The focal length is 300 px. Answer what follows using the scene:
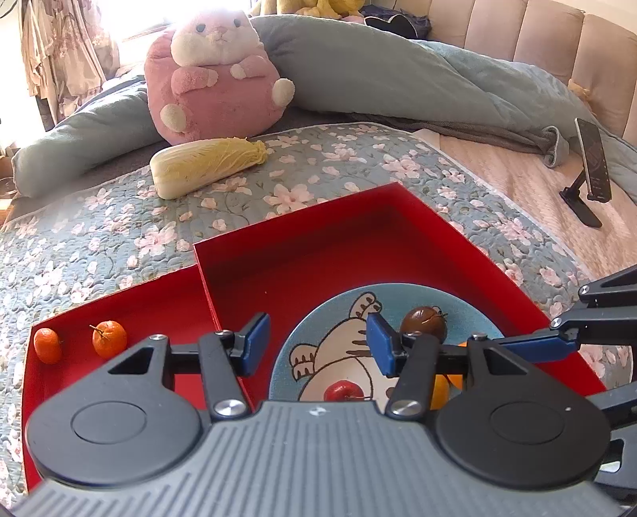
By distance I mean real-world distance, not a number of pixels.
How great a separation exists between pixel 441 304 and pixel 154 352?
0.789ft

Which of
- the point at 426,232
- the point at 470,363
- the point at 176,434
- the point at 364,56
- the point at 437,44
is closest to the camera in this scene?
the point at 176,434

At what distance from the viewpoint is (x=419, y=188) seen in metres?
0.44

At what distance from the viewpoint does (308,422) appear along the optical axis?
0.171 feet

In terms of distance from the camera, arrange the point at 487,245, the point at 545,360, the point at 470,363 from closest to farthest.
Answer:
the point at 470,363 < the point at 545,360 < the point at 487,245

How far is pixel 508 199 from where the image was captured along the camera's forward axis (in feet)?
1.37

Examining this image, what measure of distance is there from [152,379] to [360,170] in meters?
0.46

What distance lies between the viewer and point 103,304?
0.26 m

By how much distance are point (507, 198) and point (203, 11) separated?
0.68 metres

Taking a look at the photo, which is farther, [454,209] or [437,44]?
[437,44]

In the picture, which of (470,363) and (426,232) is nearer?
(470,363)

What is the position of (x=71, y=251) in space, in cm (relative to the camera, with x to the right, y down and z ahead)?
(-39.4, 0.3, 35.2)

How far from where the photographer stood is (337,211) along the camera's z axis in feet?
1.04

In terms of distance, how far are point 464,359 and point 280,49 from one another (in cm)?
79.9

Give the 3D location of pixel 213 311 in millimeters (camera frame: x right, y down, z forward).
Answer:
(-77, 44, 205)

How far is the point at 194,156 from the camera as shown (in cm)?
42.3

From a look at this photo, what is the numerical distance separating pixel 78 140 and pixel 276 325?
0.66 metres

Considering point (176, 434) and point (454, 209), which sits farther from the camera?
point (454, 209)

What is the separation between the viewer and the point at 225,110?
20.80 inches

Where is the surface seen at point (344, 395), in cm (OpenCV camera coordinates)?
(1.7, 10.2, 19.1)

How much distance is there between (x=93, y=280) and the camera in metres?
0.31

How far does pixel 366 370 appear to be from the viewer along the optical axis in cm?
23.3

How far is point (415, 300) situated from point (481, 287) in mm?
72
